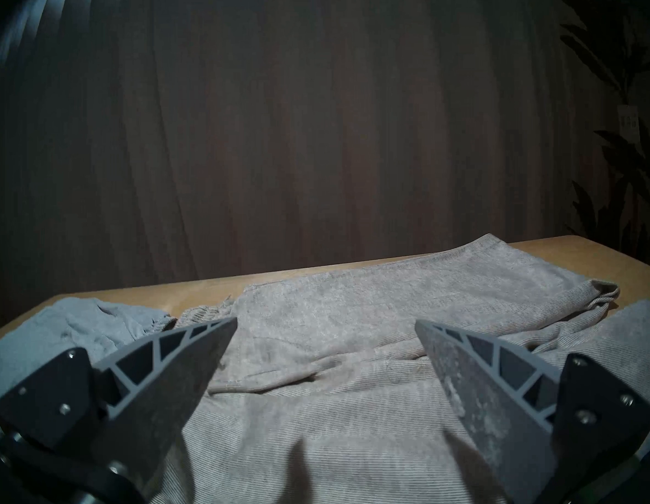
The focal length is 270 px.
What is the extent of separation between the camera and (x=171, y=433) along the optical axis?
6.9cm

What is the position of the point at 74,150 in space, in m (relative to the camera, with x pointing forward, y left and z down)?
(0.958, 1.092, -0.437)

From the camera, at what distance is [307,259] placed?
1.05 meters

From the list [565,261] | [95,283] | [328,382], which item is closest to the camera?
[328,382]

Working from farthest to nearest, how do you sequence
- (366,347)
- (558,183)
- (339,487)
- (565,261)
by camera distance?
(558,183) → (565,261) → (366,347) → (339,487)

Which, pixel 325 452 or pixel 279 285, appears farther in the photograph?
pixel 279 285

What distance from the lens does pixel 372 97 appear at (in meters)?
0.86

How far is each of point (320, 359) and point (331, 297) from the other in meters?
0.12

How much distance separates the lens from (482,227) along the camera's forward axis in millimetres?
958

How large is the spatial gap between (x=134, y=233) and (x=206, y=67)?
2.354ft

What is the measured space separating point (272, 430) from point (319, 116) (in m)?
0.94

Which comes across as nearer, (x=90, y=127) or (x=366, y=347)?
(x=366, y=347)

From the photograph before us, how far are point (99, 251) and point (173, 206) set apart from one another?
1.477 ft

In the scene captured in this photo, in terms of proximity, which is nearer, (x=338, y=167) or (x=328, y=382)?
(x=328, y=382)

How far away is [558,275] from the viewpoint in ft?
0.95

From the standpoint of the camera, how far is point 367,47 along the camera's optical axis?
818mm

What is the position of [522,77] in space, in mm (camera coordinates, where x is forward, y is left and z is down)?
(798, -710, -625)

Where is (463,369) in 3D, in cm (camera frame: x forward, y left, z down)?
(7.8, -4.3, 3.6)

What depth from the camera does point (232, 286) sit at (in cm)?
46.5

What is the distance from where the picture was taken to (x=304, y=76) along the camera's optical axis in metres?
0.86

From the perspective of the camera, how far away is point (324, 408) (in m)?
0.17

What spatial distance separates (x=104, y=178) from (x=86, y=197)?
0.14 m

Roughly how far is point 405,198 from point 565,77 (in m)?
0.80
